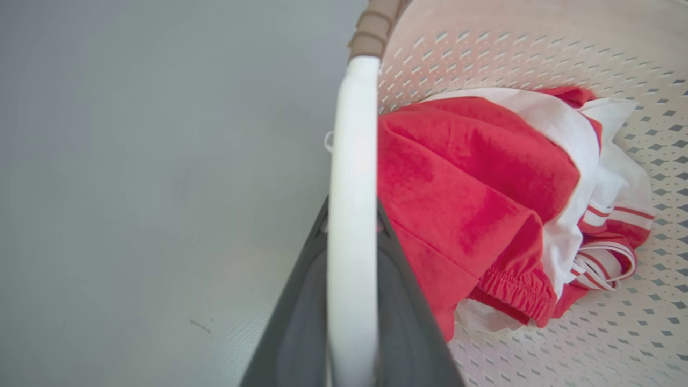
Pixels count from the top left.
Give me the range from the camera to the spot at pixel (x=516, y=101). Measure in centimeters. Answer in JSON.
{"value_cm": 16.4}
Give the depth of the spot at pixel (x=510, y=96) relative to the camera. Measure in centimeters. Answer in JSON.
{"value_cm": 16.7}
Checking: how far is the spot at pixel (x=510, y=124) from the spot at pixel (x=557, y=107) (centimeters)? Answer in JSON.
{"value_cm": 3.9}
